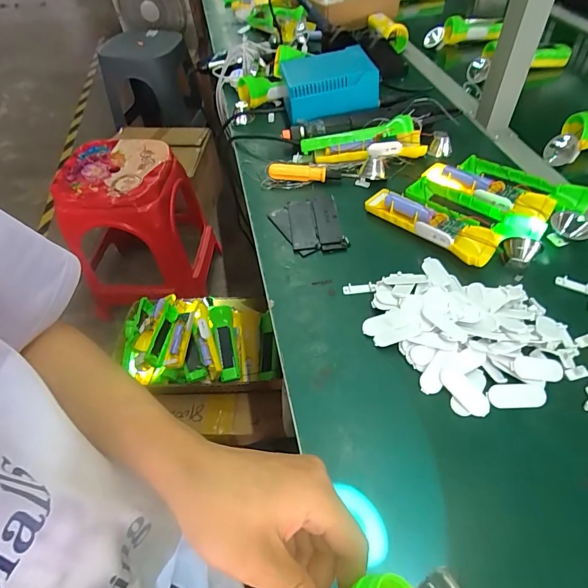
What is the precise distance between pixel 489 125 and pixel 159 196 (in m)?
0.852

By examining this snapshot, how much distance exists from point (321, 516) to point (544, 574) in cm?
18.6

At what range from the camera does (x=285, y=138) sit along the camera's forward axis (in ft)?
2.048

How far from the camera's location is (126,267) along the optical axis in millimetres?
1669

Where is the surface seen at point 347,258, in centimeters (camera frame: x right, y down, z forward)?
(6.4, -4.2, 47.4)

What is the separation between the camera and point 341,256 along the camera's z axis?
477mm

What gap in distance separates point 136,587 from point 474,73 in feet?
3.077

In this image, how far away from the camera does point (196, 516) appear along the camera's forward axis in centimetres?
21.5

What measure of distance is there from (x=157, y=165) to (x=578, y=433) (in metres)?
1.171

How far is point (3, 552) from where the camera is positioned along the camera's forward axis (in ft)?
0.619

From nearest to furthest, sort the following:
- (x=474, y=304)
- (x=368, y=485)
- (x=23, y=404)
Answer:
(x=23, y=404) → (x=368, y=485) → (x=474, y=304)

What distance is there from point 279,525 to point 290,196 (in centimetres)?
43.1

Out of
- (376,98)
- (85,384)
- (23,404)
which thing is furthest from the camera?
(376,98)

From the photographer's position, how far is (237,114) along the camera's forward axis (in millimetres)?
694

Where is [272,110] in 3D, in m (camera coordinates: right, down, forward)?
(-0.037, -0.323, 0.690)

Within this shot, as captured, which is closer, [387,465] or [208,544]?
[208,544]

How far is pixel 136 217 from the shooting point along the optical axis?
1.095m

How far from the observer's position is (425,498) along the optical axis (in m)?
0.318

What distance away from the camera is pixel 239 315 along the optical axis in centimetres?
93.0

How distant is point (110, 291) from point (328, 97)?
1.044 m

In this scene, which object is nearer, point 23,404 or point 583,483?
point 23,404

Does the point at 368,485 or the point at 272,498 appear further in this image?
the point at 368,485

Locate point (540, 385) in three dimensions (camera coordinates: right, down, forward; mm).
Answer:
(221, 81, 350)
